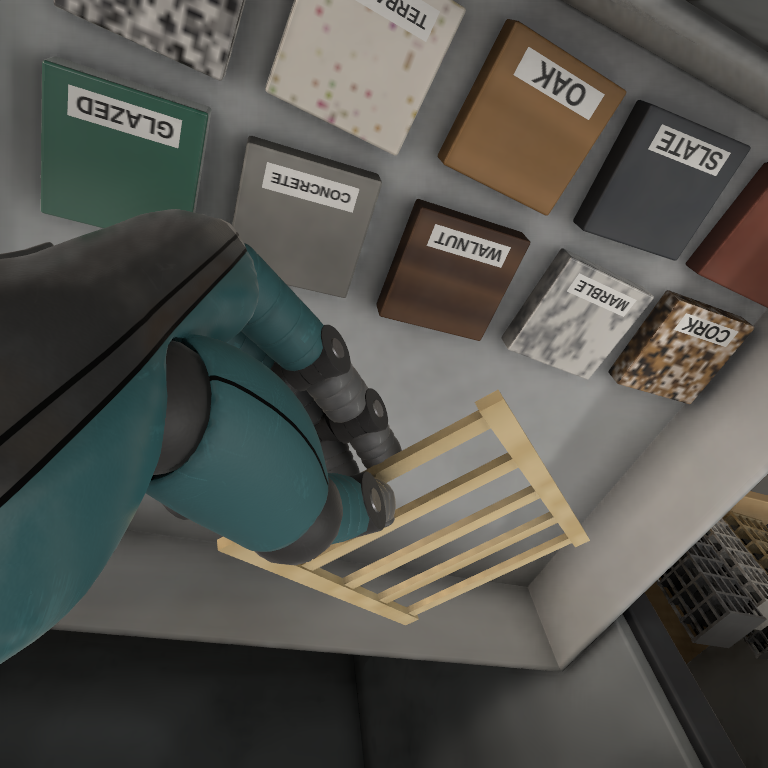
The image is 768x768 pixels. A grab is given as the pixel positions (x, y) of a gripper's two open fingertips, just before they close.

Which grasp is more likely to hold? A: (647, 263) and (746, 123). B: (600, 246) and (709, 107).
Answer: A

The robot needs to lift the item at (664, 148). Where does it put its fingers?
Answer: [[631, 256], [729, 118]]

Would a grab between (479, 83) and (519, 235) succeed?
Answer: No

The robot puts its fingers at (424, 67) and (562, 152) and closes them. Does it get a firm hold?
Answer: No

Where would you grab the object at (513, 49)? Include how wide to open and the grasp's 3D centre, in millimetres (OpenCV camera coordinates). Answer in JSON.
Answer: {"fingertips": [[453, 82], [589, 159]], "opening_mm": 90, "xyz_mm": [74, -137, 296]}

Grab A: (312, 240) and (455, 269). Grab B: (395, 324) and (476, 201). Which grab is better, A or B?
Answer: B

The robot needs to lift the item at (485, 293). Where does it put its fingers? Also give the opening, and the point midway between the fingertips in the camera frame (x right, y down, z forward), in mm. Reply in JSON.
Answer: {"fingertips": [[378, 250], [512, 288]], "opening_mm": 90, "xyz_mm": [39, -69, 340]}

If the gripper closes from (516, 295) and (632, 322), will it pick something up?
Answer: Yes

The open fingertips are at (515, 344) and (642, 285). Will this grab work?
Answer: No

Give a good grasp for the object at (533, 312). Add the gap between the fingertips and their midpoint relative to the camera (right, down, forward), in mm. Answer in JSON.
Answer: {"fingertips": [[546, 369], [613, 254]], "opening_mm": 89, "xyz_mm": [128, -45, 373]}

